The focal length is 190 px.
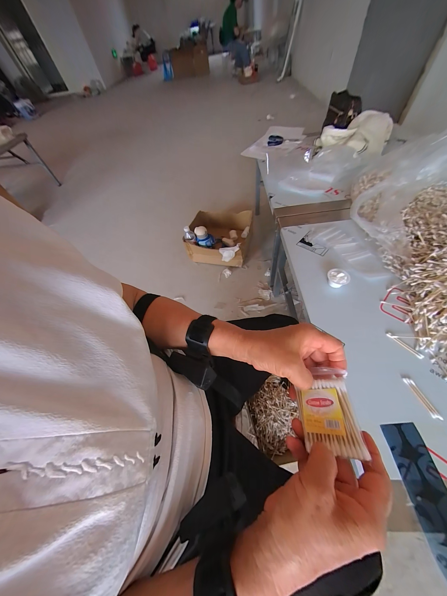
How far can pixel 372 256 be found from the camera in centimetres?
56.6

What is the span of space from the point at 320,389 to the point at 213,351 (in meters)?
0.142

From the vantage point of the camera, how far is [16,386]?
0.406 ft

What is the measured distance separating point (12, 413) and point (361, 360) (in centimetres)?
54.2

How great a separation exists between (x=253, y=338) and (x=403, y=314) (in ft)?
1.491

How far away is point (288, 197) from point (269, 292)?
47.2 centimetres

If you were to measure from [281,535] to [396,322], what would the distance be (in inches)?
19.44

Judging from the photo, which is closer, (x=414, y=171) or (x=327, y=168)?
(x=414, y=171)

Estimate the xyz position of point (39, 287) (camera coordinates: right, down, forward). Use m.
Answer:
(-0.144, -0.008, 0.150)

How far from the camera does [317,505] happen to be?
0.489ft

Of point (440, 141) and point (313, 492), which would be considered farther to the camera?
point (440, 141)

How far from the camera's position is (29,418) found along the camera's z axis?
0.391ft

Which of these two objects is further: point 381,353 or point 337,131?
point 337,131

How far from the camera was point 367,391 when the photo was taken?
1.285 feet

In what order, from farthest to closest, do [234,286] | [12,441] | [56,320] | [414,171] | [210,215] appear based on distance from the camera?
1. [210,215]
2. [234,286]
3. [414,171]
4. [56,320]
5. [12,441]

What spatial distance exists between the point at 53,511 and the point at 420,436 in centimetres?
51.6

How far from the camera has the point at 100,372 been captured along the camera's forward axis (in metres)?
0.158

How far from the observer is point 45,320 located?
145 mm

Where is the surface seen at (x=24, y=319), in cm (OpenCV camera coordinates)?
(-14.1, 1.5, 13.6)

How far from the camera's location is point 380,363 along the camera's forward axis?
0.416 m

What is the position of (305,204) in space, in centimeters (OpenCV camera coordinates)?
(32.3, -36.9, 75.7)

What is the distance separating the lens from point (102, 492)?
12.7 cm

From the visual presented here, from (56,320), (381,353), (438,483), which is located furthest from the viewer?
(381,353)
